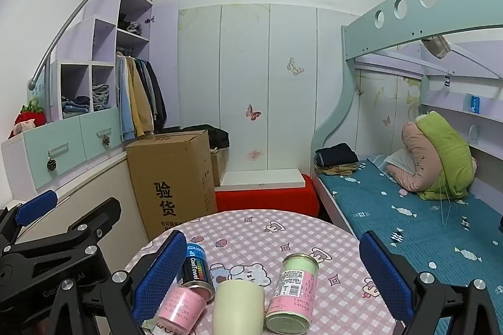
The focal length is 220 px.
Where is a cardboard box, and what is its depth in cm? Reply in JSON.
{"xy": [218, 157], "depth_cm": 150.8}
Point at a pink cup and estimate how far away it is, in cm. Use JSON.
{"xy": [183, 306], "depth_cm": 25.8}
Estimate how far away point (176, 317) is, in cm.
24.1
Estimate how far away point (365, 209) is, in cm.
113.2
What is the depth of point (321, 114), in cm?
174.2
